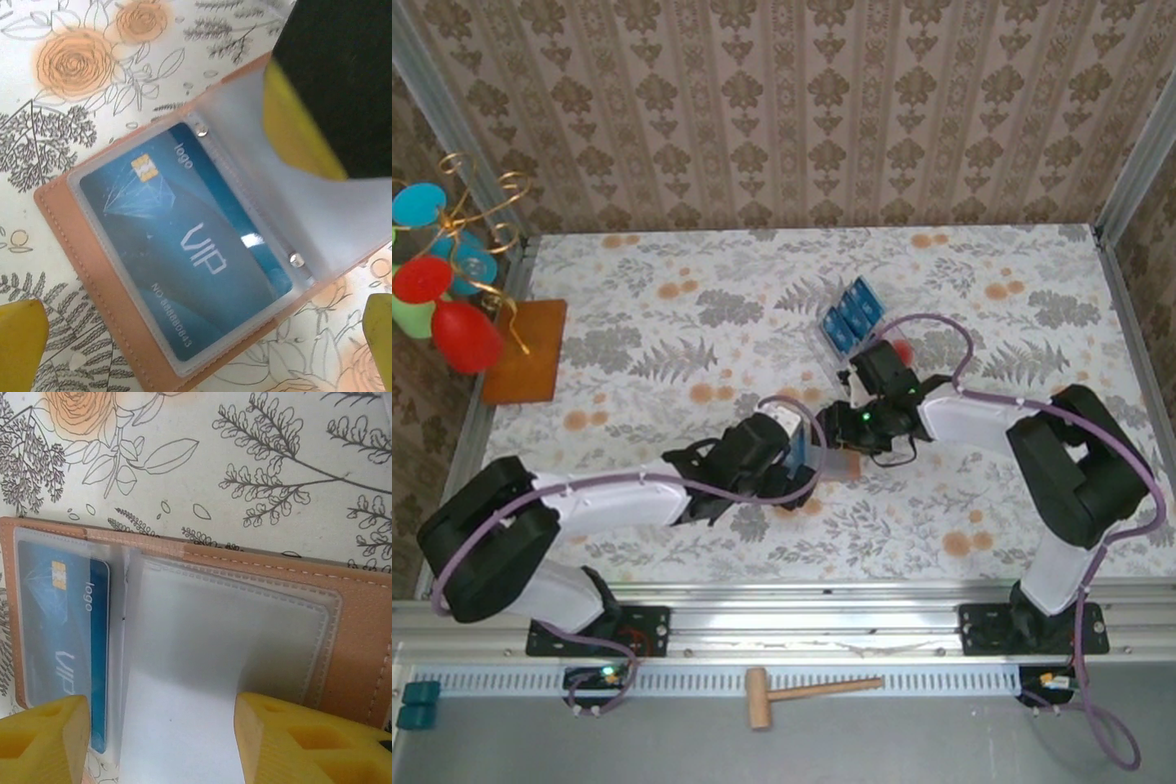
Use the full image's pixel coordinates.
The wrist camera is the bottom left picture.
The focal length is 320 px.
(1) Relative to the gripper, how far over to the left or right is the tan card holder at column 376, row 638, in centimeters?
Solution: right: 5.1
